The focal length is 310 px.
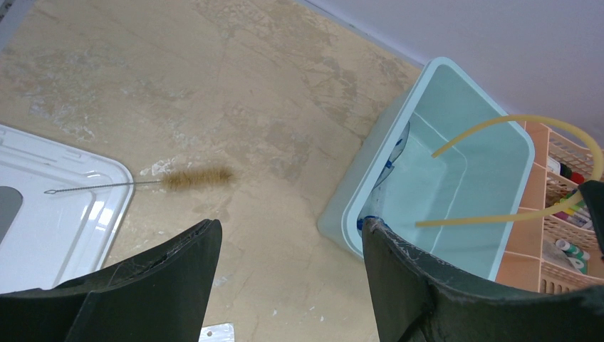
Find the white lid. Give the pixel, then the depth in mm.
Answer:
(64, 206), 337 mm

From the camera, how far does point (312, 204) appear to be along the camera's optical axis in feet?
1.509

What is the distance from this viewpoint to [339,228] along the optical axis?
1.198 feet

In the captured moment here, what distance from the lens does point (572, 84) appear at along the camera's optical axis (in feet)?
1.794

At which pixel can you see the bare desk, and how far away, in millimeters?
(249,85), 455 millimeters

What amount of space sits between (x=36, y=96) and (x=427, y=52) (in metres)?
0.603

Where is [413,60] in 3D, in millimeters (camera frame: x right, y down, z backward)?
(205, -217, -586)

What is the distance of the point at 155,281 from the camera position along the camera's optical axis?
8.3 centimetres

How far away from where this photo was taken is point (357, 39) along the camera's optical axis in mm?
542

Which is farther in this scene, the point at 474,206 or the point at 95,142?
the point at 474,206

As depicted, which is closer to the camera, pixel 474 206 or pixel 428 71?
pixel 428 71

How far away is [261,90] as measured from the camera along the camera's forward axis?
1.510ft

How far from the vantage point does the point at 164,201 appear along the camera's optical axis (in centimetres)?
38.8

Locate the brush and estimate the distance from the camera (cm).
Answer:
(192, 178), 40.4 cm

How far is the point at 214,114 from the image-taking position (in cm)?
42.8

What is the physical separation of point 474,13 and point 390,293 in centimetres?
52.1

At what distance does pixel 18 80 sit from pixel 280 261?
1.259 feet

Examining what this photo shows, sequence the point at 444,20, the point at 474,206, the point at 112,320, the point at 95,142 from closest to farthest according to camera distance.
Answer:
the point at 112,320, the point at 95,142, the point at 474,206, the point at 444,20

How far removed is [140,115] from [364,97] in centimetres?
34.6

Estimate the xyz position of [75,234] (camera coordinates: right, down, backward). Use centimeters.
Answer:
(-25.8, 6.8, -33.7)
